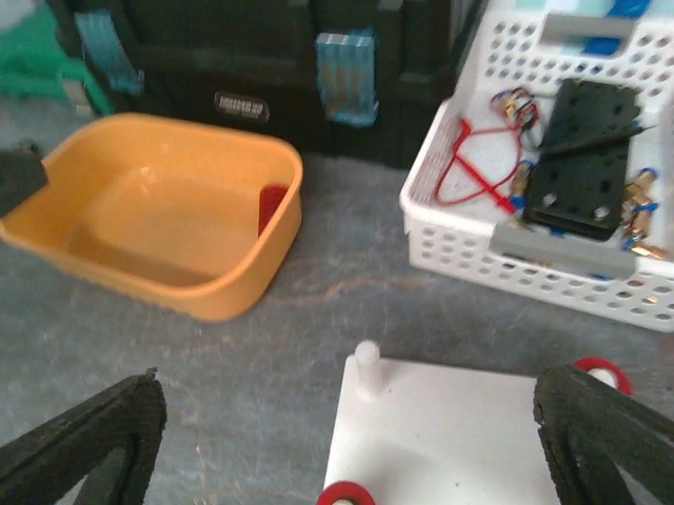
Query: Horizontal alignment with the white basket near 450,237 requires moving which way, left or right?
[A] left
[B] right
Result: [B] right
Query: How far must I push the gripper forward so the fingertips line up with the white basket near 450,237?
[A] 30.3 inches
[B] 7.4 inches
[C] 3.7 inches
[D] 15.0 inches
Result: [B] 7.4 inches
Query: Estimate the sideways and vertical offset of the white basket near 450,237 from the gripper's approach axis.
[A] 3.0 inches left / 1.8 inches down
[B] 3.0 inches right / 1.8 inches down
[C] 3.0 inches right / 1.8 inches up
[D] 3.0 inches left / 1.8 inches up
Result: [B] 3.0 inches right / 1.8 inches down
